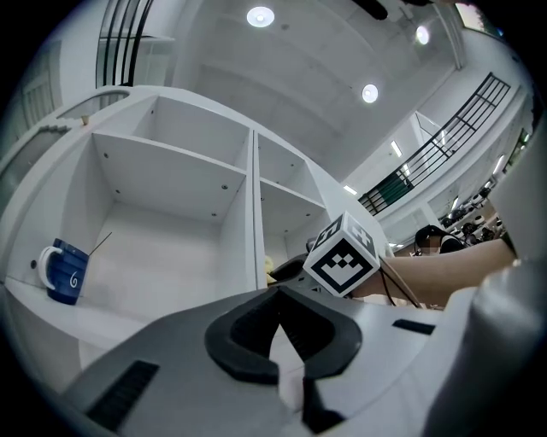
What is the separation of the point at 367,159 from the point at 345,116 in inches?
59.41

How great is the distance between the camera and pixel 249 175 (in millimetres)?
287

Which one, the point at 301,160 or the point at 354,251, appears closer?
the point at 354,251

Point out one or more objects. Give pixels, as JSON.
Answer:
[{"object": "mug", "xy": [62, 272]}]

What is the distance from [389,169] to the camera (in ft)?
10.32

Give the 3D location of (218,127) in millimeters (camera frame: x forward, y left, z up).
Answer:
(420, 224, 366)

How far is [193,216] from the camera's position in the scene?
38.0cm

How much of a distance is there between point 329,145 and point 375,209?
2.52 m

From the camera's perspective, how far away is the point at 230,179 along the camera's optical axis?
0.28m

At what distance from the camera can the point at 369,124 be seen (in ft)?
9.45

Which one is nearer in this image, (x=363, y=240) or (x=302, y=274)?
(x=363, y=240)

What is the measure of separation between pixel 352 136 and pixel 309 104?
5.660ft

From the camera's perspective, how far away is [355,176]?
4.04m

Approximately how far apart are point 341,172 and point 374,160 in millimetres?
1238

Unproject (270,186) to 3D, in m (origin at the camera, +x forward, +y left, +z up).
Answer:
(0.318, 0.012, 0.085)

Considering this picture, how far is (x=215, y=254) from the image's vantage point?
1.248ft

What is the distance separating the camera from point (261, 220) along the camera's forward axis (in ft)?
0.78

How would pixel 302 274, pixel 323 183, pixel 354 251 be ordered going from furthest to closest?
pixel 323 183, pixel 302 274, pixel 354 251
